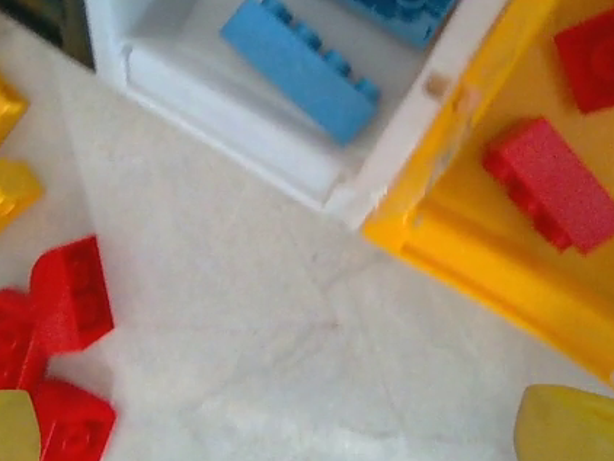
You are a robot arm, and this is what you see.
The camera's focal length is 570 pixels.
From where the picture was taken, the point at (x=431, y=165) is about 16.6 cm away.
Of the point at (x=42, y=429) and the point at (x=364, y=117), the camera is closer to the point at (x=364, y=117).
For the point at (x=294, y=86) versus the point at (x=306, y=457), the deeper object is the point at (x=306, y=457).
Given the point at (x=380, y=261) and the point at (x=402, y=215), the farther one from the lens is the point at (x=380, y=261).
